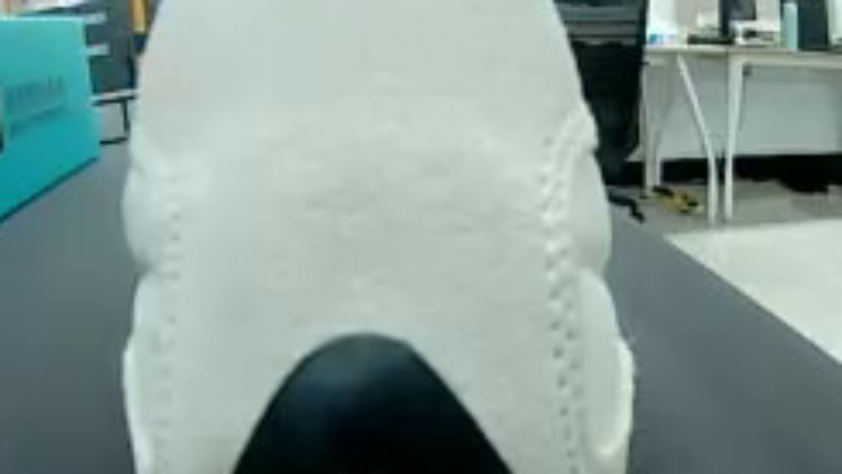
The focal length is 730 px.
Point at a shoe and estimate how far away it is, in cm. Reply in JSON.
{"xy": [362, 149], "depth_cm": 6.4}
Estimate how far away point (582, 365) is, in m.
0.07
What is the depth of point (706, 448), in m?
0.17
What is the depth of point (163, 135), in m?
0.07
